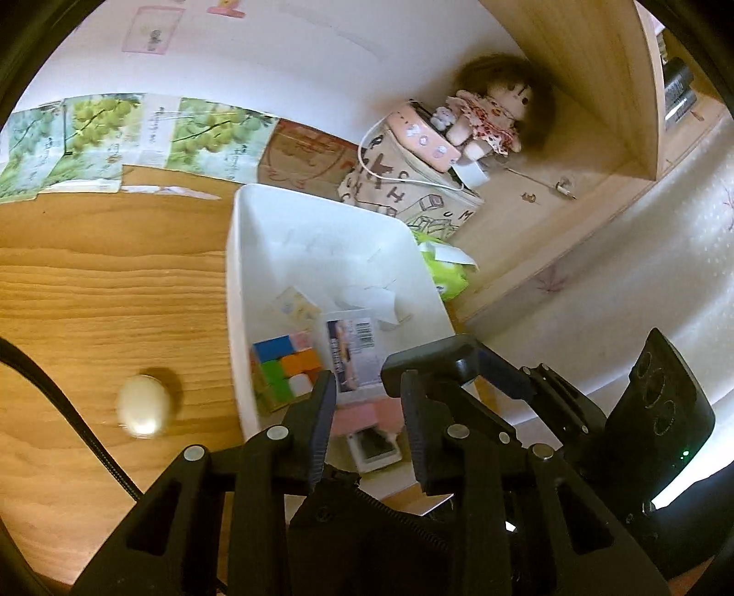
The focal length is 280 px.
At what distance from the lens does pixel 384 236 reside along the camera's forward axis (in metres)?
0.398

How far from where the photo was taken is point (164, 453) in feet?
0.549

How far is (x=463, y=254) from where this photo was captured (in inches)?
16.74

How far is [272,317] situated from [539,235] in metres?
0.404

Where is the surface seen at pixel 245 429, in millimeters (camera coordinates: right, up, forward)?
(-103, -103, 205)

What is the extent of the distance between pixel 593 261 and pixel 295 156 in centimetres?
51.0

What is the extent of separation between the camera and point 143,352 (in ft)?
0.644

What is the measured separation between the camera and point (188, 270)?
0.261 metres

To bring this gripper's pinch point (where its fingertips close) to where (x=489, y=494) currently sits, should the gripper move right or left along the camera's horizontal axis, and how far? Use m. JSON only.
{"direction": "right", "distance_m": 0.030}

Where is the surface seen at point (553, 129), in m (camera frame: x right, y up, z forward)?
(0.306, 0.292, 0.319)

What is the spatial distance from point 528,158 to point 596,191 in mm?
131

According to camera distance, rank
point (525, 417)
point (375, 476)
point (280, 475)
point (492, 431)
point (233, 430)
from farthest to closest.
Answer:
point (525, 417) > point (375, 476) > point (233, 430) > point (492, 431) > point (280, 475)

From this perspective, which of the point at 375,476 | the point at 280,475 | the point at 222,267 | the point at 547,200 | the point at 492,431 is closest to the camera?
the point at 280,475

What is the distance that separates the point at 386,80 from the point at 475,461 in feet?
1.505

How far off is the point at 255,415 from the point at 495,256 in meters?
0.434

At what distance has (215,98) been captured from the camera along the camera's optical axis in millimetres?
263

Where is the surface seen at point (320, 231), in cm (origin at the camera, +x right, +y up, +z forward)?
(-6.1, 9.7, 35.4)

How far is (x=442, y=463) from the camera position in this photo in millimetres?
70

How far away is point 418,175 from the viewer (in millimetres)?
351

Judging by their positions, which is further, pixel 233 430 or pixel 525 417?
pixel 525 417

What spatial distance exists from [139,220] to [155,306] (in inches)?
4.85

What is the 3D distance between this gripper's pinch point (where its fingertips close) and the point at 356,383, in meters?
0.116

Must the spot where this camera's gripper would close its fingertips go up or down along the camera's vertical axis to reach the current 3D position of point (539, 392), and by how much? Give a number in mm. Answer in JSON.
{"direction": "down", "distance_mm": 23}

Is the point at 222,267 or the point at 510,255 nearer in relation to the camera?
the point at 222,267

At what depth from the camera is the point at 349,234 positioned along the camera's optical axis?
0.378m

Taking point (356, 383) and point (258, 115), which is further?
point (258, 115)

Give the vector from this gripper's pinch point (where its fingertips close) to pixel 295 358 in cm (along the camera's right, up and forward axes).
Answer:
(-6.0, -0.9, 9.8)
